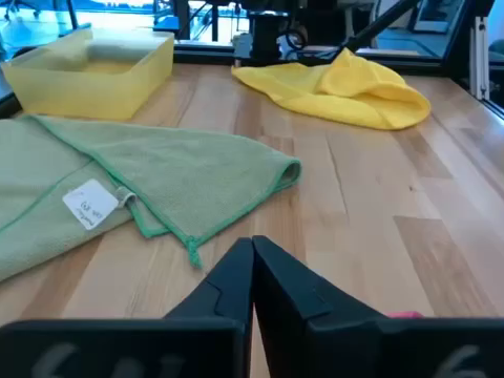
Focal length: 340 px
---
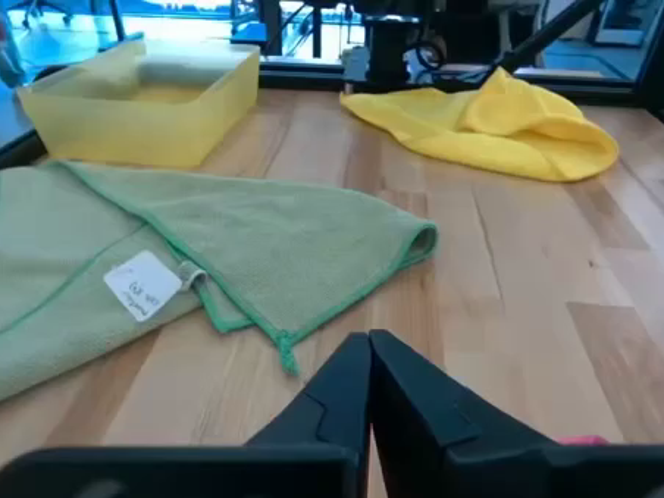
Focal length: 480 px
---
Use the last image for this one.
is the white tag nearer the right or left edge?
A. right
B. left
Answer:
B
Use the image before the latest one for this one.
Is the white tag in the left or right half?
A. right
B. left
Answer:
B
